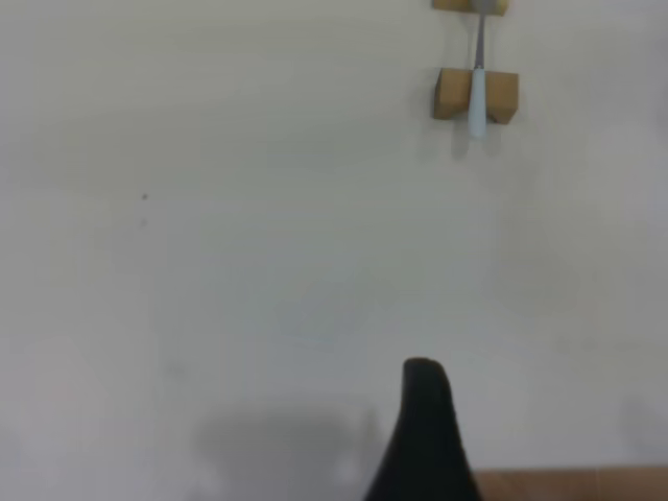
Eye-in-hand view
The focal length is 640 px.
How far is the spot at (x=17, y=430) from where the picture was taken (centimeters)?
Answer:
46.1 centimeters
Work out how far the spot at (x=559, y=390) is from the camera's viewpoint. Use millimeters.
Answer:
465 millimeters
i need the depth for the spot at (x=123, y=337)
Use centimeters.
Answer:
47.8 centimeters
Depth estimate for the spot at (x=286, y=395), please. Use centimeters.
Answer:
46.6 centimeters
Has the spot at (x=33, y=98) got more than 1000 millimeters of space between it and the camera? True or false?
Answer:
false
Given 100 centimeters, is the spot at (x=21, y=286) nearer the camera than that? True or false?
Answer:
true
